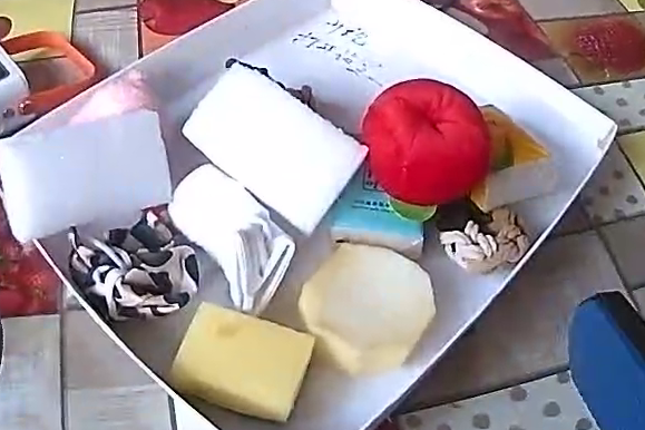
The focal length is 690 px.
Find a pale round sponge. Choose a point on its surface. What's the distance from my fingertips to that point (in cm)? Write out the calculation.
Where the fingertips would meet: at (283, 292), depth ≈ 13.1 cm
Pale round sponge: at (367, 306), depth ≈ 32.6 cm
Ahead = object depth - fingertip depth = 32.6 - 13.1 = 19.5 cm
Right of the fingertips ≈ 4.1 cm
Down from the fingertips ≈ 6.0 cm
Straight-line distance = √(ahead² + right² + down²) = √(19.5² + 4.1² + 6.0²) = 20.8 cm
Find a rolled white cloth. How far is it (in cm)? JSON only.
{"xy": [235, 234], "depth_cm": 33.1}
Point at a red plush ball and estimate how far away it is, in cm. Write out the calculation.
Position in the image: (424, 139)
Edges: (413, 79), (442, 206)
Apparent size = √((442 - 413)² + (206 - 79)²) = 130 px
Physical size ≈ 6.9 cm
Depth = focal length · physical size / apparent size = 690 · 6.9 / 130 = 36.6 cm
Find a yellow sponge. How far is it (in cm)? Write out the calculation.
Position in the image: (244, 362)
Edges: (179, 342), (303, 383)
Apparent size = √((303 - 179)² + (383 - 342)²) = 131 px
Physical size ≈ 6.0 cm
Depth = focal length · physical size / apparent size = 690 · 6.0 / 131 = 31.6 cm
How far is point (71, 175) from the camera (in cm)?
33.4
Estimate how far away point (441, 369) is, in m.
0.329
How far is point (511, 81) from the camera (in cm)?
44.9
